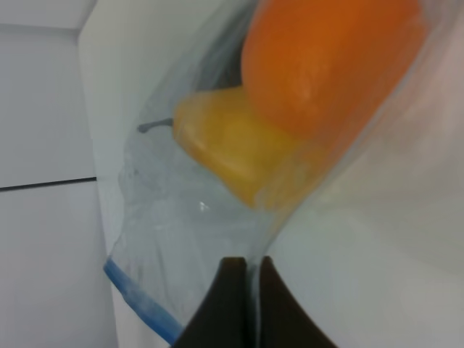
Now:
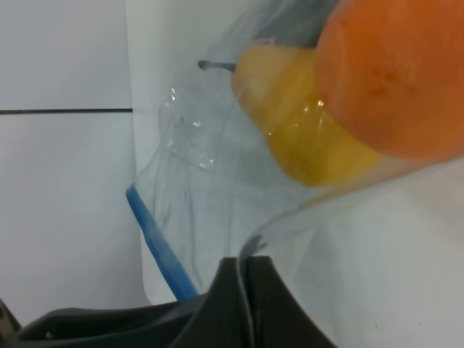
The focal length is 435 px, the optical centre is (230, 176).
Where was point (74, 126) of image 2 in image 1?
[37, 201]
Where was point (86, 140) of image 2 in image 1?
[51, 213]
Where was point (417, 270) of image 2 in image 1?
[367, 319]
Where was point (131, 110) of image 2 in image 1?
[95, 178]
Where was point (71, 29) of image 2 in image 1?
[29, 107]
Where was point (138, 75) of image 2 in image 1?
[99, 145]
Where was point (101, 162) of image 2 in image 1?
[67, 234]
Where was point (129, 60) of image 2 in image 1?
[89, 131]
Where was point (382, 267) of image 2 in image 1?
[337, 318]
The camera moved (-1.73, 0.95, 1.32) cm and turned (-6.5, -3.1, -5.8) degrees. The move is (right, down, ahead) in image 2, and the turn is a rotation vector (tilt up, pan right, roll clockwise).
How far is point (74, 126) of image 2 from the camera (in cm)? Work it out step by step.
Match in image 1: (37, 201)
Lens distortion: small
Corrected for the turn = (37, 201) rotated by (6.5, 3.1, 5.8) degrees = (65, 134)
Shift in x = 65 - 74 = -9 px, too small to triangulate
Depth ≈ 69.8 cm
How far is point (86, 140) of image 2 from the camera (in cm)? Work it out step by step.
Match in image 1: (51, 213)
Lens distortion: small
Corrected for the turn = (51, 213) rotated by (6.5, 3.1, 5.8) degrees = (78, 147)
Shift in x = 78 - 86 = -8 px, too small to triangulate
Depth ≈ 71.0 cm
